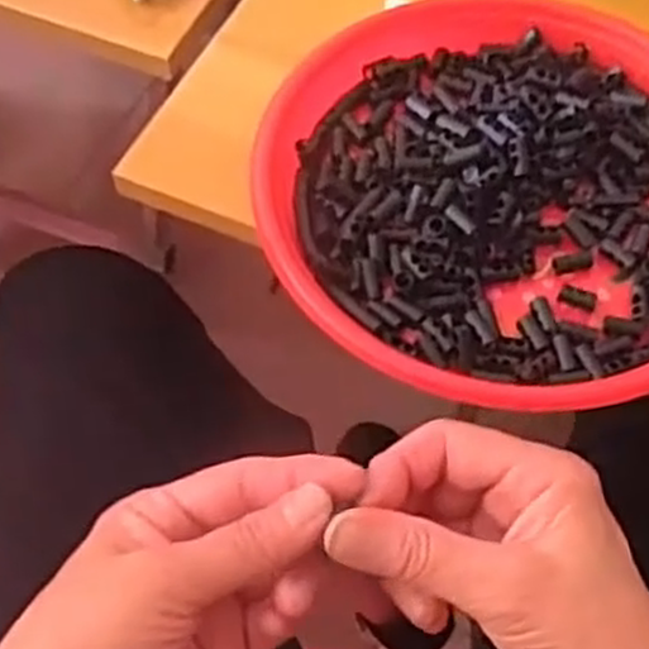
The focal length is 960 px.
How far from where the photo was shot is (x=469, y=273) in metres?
0.44

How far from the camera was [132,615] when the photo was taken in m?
0.28

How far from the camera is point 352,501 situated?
0.987 feet

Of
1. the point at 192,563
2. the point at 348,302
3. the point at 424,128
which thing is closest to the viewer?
the point at 192,563

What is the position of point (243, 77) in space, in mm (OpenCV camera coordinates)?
(-39, -126, 532)

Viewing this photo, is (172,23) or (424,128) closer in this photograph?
(424,128)

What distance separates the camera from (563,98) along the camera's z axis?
48.7 centimetres

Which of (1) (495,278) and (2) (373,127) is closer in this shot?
(1) (495,278)

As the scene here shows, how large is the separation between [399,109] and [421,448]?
0.762 ft

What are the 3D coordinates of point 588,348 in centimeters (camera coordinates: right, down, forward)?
(12.0, 1.1, 42.6)

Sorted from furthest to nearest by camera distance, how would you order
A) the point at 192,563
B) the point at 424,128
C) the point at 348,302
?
the point at 424,128, the point at 348,302, the point at 192,563

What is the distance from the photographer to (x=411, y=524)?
0.29m

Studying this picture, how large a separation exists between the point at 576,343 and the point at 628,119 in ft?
0.43

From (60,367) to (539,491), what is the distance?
0.35 meters

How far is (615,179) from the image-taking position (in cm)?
47.3

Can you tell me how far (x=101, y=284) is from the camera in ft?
1.97

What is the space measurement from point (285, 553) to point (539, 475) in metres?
0.09

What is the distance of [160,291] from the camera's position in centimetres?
63.2

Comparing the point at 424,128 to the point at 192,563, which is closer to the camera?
the point at 192,563

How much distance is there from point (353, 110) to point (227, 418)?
0.25 m

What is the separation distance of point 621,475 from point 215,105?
0.33 meters

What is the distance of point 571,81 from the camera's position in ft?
1.63

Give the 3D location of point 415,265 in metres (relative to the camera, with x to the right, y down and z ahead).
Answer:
(0.042, -0.025, 0.437)
